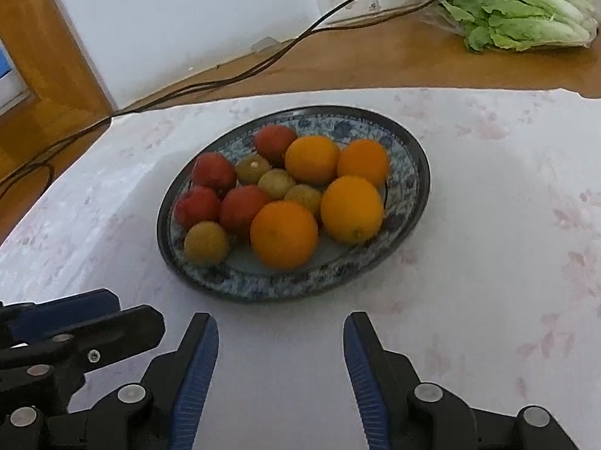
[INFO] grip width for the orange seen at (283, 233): 3.5 centimetres
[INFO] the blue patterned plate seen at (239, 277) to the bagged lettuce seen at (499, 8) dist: 39.7 centimetres
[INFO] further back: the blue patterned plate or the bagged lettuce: the bagged lettuce
